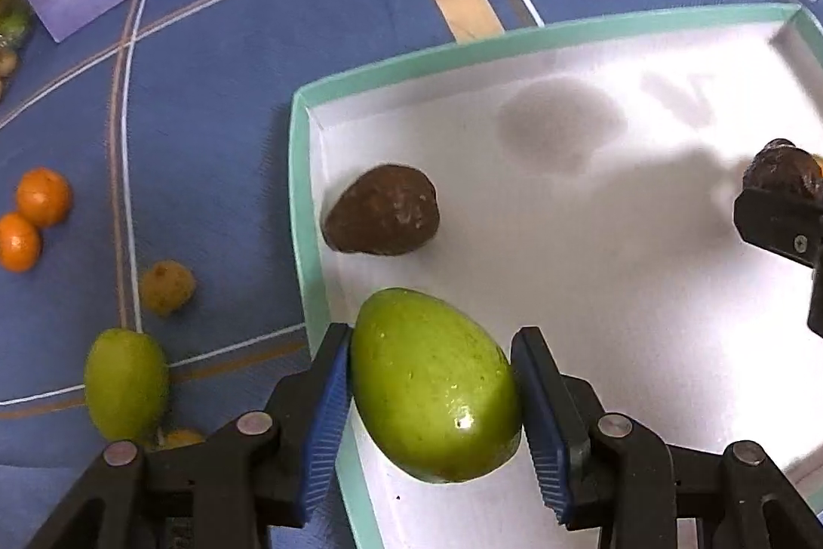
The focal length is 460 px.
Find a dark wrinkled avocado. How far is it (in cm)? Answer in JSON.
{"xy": [385, 211], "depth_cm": 16.4}
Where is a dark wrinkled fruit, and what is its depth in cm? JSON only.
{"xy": [783, 168], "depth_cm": 11.7}
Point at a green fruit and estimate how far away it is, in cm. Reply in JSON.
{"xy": [435, 393], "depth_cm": 9.0}
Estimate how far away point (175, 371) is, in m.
0.175
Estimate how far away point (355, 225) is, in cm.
16.7
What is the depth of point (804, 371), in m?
0.144
